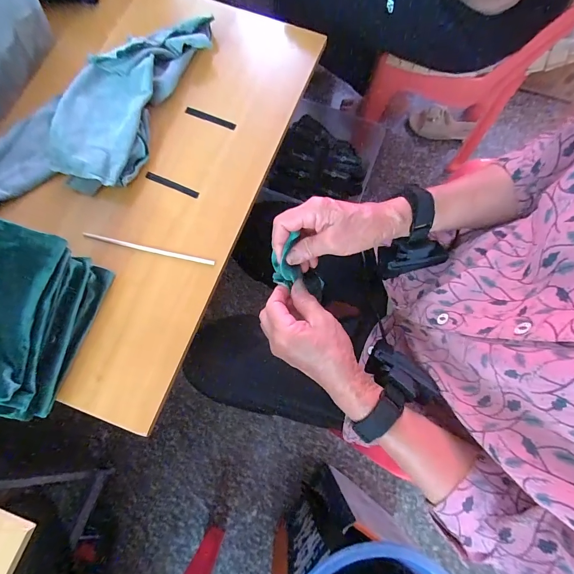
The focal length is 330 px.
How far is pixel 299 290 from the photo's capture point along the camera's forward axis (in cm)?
37.0

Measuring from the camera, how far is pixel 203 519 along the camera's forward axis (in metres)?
0.778

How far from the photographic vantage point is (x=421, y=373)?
1.145 ft

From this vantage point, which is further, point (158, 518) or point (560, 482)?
point (158, 518)

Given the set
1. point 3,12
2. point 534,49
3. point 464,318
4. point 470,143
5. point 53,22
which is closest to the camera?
point 464,318

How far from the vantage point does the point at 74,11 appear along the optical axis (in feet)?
1.806

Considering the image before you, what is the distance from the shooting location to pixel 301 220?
1.145ft

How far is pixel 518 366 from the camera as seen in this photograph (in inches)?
9.47

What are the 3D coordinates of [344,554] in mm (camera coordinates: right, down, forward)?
(73, 340, 418)

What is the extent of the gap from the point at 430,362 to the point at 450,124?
98.3 centimetres

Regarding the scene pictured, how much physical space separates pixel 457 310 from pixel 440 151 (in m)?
0.866

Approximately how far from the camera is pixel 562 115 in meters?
1.074

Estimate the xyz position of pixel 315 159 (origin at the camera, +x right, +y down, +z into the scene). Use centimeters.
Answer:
(7.2, -32.1, 82.8)

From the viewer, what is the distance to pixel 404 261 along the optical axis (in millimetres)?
377

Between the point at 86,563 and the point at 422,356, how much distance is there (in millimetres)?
833

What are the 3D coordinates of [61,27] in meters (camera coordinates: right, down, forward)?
(-0.387, -0.445, 0.563)

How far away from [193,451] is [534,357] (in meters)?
0.783

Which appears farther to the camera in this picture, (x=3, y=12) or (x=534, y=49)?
(x=534, y=49)

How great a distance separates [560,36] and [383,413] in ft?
2.435

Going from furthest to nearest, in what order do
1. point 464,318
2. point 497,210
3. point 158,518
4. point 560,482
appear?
1. point 158,518
2. point 497,210
3. point 464,318
4. point 560,482

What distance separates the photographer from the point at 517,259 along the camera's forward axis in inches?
12.04

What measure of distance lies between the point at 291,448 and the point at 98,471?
1.462ft
